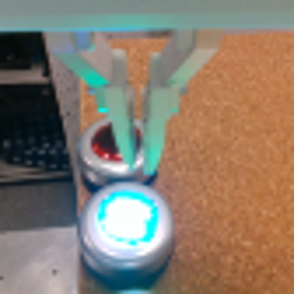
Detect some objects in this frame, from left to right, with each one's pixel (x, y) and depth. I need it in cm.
black keyboard: [33, 141]; 168.7 cm
silver round push light: [99, 159]; 28.9 cm
silver round push light: [124, 229]; 24.5 cm

